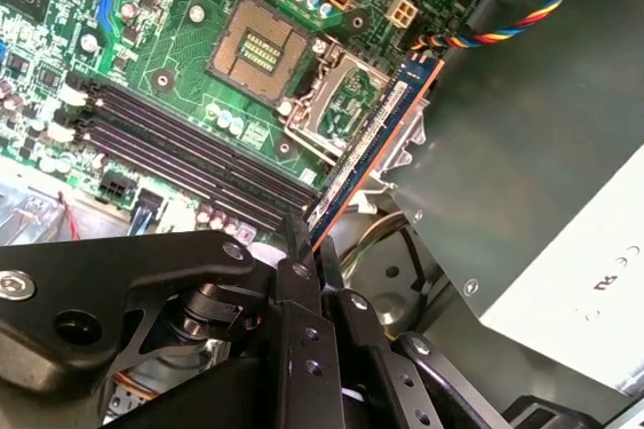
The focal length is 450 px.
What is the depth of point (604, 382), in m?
0.172
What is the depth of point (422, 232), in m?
0.206
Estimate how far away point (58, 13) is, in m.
0.219
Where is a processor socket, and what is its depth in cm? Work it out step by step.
Position in the image: (256, 48)
Edges: (239, 88), (278, 15)
Size in pixels = √((278 − 239)² + (88 − 15)²) = 83 px
Physical size ≈ 4.1 cm
Depth = focal length × physical size / size in pixels = 450 × 4.1 / 83 = 22.2 cm
